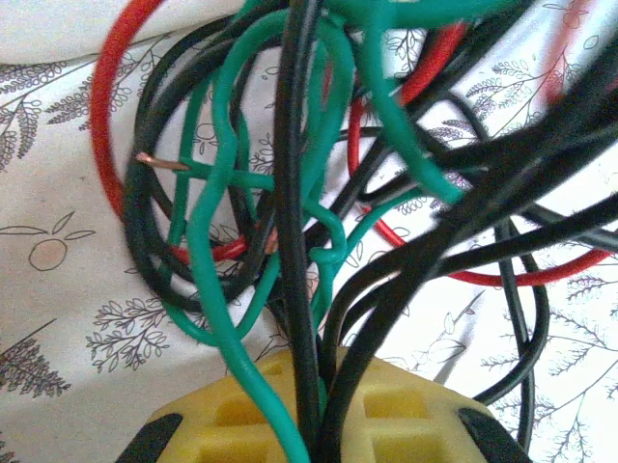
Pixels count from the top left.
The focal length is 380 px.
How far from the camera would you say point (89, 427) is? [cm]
8.4 cm
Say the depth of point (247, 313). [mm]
92 mm
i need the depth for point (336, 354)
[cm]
7.7 cm
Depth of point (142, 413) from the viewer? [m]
0.087 m
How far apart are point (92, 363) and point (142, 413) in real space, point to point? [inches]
0.7 in
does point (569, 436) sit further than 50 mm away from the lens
yes
